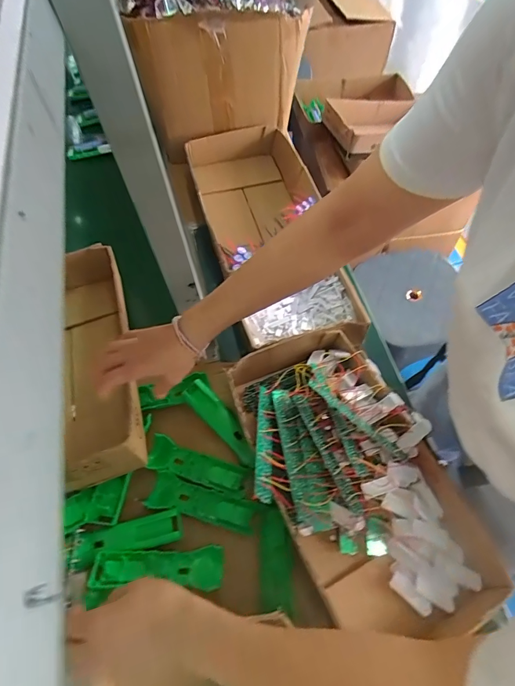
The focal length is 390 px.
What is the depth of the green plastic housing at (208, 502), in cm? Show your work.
Endpoints: (151, 489), (253, 518)
True size ≈ 15.0 cm
Size in pixels = sqrt((253 - 151)^2 + (518 - 489)^2) = 106 px
Depth = focal length * true size / size in pixels = 390 * 15.0 / 106 = 55.2 cm
